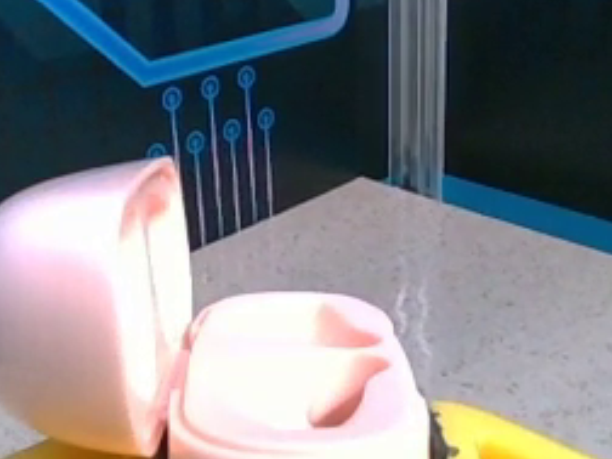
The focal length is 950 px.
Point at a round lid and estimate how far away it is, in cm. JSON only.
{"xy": [74, 278], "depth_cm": 6.8}
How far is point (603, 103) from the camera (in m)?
0.757
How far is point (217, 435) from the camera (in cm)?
6.5
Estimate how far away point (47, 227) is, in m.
0.071
